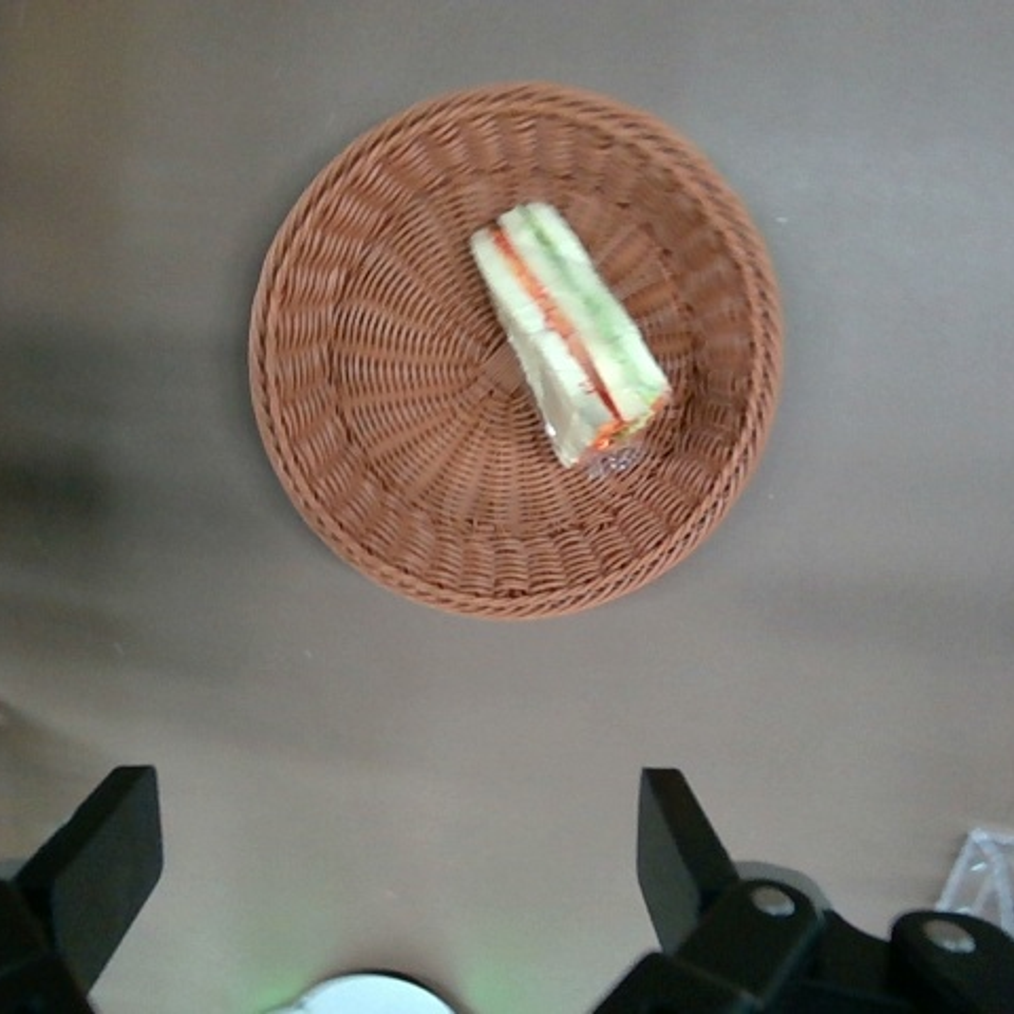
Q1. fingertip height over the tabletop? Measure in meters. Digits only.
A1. 0.372

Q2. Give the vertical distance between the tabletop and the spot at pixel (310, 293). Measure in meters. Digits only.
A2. 0.032

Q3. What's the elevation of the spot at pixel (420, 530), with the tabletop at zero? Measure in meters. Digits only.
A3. 0.020

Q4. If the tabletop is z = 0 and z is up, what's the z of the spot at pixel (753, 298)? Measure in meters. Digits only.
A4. 0.058

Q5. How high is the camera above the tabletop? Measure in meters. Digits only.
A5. 0.511

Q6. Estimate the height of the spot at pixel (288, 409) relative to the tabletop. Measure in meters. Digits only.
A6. 0.042

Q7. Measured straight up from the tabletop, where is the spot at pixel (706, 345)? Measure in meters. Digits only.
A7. 0.021

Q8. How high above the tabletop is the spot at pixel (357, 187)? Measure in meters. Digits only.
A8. 0.042

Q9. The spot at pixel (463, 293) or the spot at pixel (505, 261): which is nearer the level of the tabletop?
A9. spot at pixel (463, 293)

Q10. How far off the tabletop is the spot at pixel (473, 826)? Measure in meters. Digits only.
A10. 0.000

